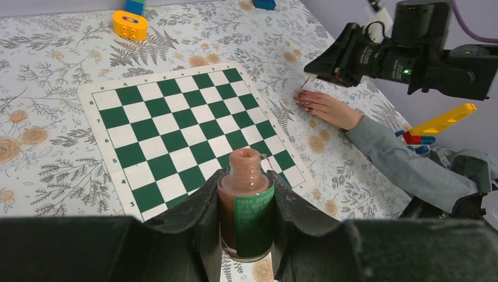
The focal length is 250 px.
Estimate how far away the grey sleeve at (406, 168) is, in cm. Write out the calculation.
Real span ≈ 8.8 cm
Opposite edges: (397, 184), (416, 154)
Span in the image = sqrt((416 - 397)^2 + (184 - 154)^2) = 36 px
Distance = focal length * real span / span in the image = 250 * 8.8 / 36 = 61.1 cm
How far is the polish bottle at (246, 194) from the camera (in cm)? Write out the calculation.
Real span ≈ 4.9 cm
Opposite edges: (246, 148), (246, 262)
Span in the image = 262 - 148 = 114 px
Distance = focal length * real span / span in the image = 250 * 4.9 / 114 = 10.7 cm
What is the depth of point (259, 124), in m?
0.53
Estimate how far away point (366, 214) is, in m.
0.52
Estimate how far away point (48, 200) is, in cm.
33.0
